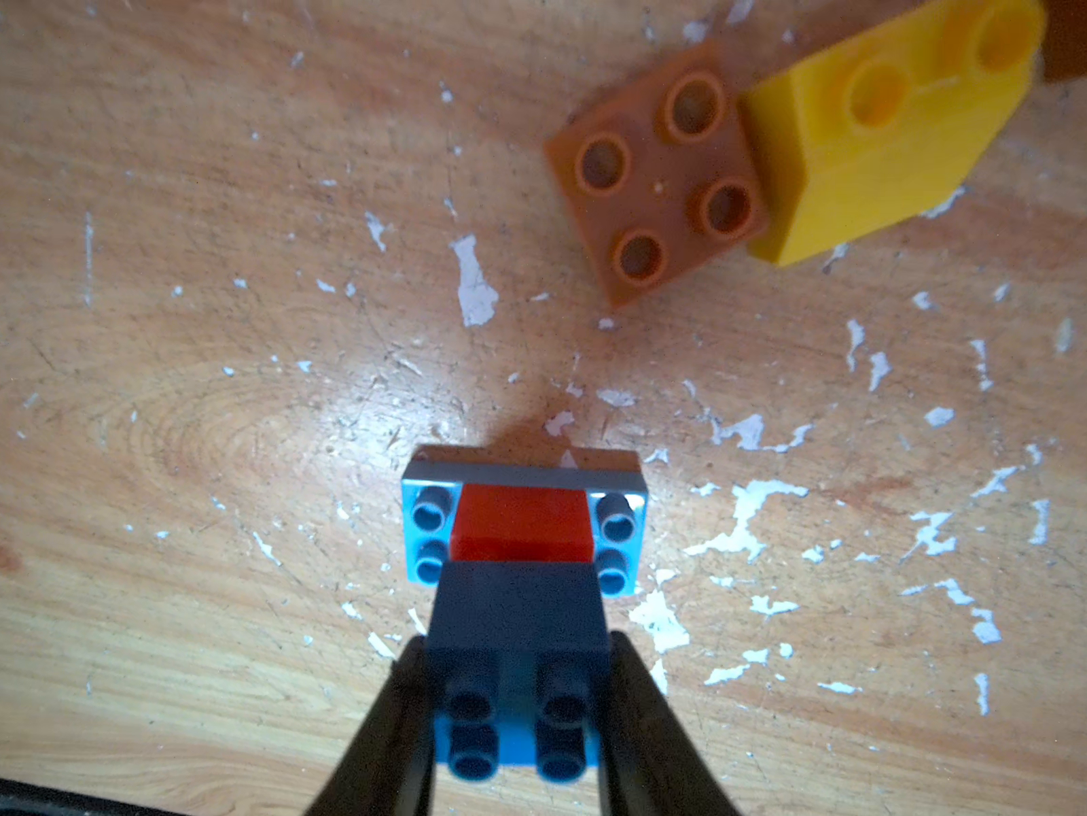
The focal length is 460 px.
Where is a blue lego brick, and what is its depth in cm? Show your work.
Position in the image: (515, 653)
Edge pixels: (426, 670), (608, 673)
Apparent span = √((608 − 426)² + (673 − 670)²) = 182 px
Actual span ≈ 3.1 cm
Distance = focal length × actual span / apparent span = 460 × 3.1 / 182 = 7.8 cm
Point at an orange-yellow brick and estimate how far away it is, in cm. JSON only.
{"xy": [874, 126], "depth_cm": 6.6}
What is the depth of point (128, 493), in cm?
13.4
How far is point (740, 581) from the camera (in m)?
0.135
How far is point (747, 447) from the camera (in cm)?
12.0
